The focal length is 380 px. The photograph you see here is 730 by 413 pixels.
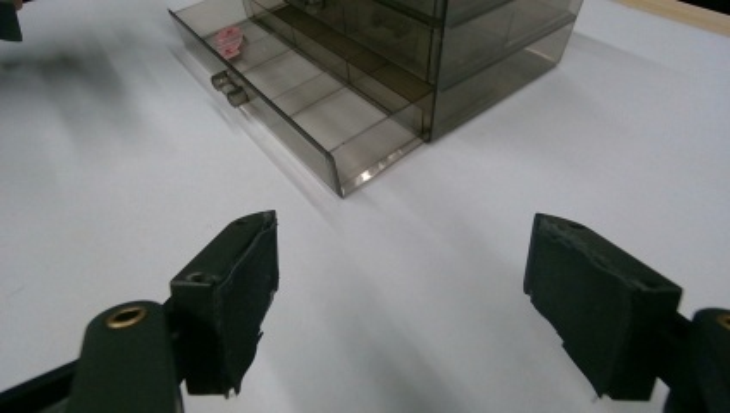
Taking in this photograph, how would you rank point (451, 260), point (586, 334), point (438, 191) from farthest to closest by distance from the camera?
1. point (438, 191)
2. point (451, 260)
3. point (586, 334)

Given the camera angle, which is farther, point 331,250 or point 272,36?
point 272,36

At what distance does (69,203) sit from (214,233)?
0.09m

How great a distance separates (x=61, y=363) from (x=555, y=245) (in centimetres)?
19.0

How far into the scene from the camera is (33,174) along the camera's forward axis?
0.23m

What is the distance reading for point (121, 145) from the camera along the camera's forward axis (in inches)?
9.48

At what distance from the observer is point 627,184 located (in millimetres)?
193

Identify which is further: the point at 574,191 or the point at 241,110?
the point at 241,110

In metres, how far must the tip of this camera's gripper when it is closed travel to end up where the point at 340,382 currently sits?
0.07

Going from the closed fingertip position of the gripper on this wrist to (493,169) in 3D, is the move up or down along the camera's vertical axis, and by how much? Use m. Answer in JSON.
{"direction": "up", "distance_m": 0.027}

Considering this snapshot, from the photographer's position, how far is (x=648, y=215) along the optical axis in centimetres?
17.9

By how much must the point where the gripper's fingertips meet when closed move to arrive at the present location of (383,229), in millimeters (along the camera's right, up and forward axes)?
(0, -5, 73)

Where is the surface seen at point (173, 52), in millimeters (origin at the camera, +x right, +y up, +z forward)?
(-163, 131, 316)

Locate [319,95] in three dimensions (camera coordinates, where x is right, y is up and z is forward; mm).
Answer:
(-31, 76, 258)

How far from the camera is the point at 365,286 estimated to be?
0.545 feet

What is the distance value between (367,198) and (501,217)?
68mm

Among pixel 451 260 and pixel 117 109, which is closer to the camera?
pixel 451 260

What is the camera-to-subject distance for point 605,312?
0.07 m

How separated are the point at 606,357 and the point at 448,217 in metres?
0.12

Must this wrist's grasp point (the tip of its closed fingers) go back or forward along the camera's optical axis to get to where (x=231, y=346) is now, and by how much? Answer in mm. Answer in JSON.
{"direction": "back", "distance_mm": 44}

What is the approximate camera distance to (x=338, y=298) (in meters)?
0.16

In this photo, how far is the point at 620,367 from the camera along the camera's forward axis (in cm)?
6.7

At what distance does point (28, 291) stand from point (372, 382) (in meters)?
0.17

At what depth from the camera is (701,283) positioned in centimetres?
15.6

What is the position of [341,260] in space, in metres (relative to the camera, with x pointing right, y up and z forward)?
(-0.011, -0.026, 0.176)

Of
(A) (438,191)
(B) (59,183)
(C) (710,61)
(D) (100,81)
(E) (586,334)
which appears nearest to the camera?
(E) (586,334)

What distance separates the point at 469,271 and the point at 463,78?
0.10 meters
